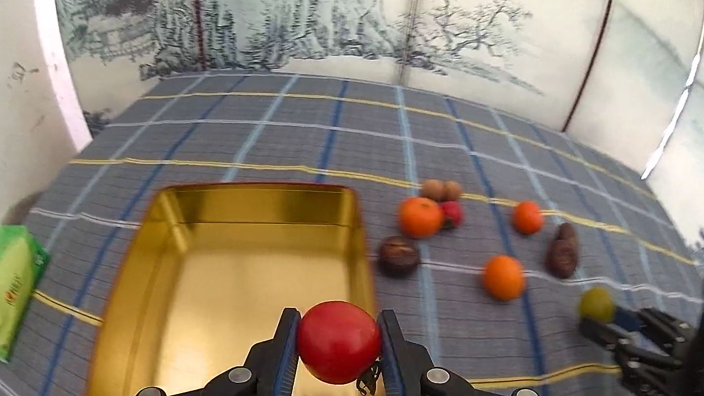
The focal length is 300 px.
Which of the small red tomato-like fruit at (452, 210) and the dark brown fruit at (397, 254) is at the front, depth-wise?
the dark brown fruit
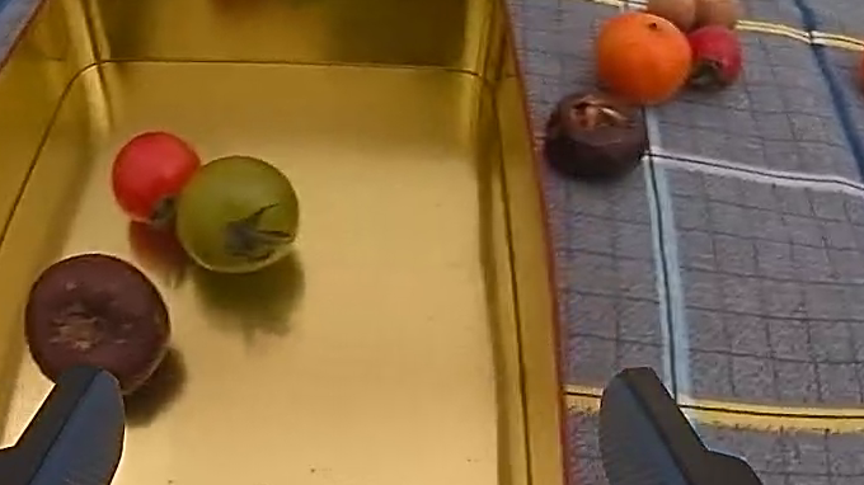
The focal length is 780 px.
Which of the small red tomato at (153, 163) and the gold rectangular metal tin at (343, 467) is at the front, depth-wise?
the gold rectangular metal tin
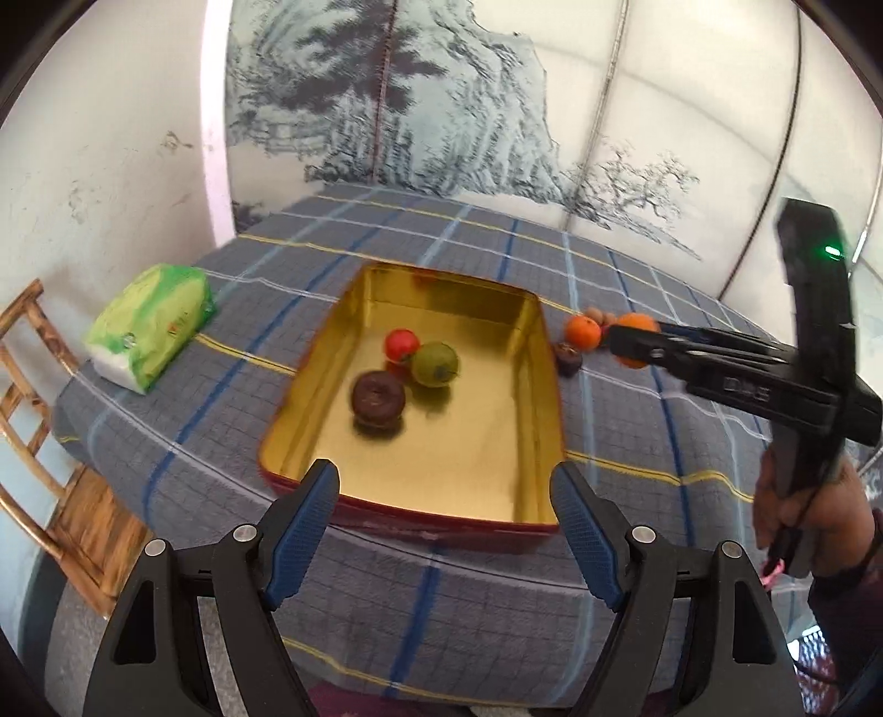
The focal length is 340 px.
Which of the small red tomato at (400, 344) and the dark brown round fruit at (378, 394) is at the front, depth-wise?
the dark brown round fruit
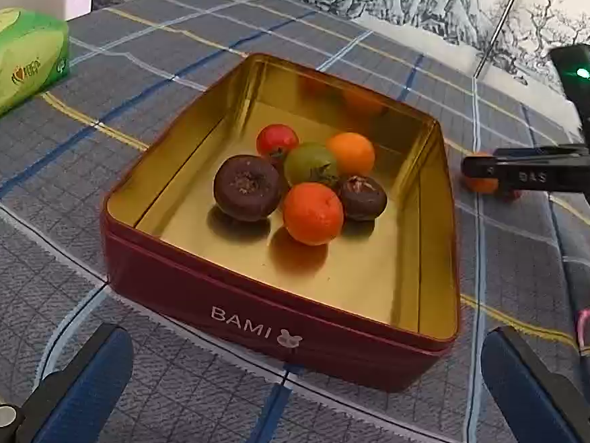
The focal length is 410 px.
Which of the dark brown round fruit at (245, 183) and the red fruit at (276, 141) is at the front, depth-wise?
the dark brown round fruit
